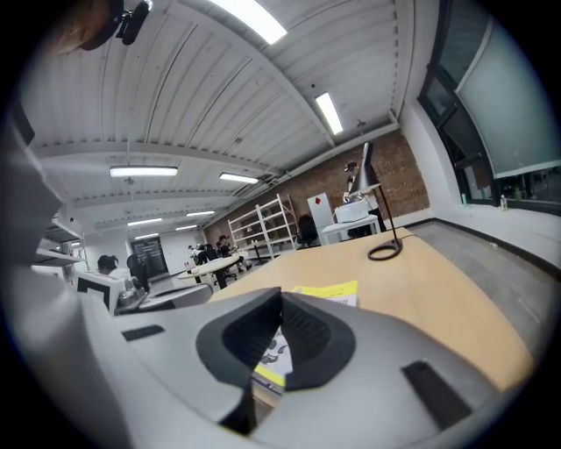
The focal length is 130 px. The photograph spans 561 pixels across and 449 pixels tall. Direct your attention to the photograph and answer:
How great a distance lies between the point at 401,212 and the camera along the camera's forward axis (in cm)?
267.3

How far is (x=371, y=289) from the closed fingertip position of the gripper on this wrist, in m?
0.376

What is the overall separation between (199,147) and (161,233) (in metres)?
4.758

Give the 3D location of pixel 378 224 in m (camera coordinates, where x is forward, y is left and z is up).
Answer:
(1.550, -1.345, -0.024)

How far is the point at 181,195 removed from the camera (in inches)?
134.77

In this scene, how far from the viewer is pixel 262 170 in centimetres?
361.0

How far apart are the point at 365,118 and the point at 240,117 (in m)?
2.917

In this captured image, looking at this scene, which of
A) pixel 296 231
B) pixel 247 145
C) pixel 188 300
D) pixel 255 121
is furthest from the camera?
pixel 296 231

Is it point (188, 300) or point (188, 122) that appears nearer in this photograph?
point (188, 300)

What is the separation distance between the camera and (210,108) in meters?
1.392

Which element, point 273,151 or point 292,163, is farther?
point 292,163

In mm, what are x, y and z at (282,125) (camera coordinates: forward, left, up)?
(2266, -67, 1927)

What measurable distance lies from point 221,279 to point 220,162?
7.565ft

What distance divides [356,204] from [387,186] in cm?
211.6

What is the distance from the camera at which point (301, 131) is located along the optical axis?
102.24 inches

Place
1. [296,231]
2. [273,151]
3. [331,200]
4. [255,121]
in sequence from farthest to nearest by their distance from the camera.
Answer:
1. [296,231]
2. [331,200]
3. [273,151]
4. [255,121]

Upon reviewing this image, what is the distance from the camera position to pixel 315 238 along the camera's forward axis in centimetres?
381.0

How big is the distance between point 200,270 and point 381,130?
4.730 m

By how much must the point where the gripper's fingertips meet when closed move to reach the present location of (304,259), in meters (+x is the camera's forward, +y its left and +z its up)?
(0.740, -0.174, -0.185)

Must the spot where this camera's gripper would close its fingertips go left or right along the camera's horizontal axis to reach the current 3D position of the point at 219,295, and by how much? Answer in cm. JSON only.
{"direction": "left", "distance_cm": 30.7}

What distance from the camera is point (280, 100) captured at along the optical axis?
1.623 meters

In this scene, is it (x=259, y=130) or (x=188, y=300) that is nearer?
(x=188, y=300)

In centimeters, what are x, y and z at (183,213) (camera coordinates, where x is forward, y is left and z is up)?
(467.4, 388.4, 39.2)

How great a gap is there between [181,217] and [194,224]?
25.37 inches

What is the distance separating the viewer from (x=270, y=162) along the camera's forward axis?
145.59 inches

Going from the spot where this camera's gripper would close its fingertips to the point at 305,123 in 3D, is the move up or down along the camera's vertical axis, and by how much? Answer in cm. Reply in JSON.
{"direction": "up", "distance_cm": 211.5}

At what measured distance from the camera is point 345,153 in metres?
3.252
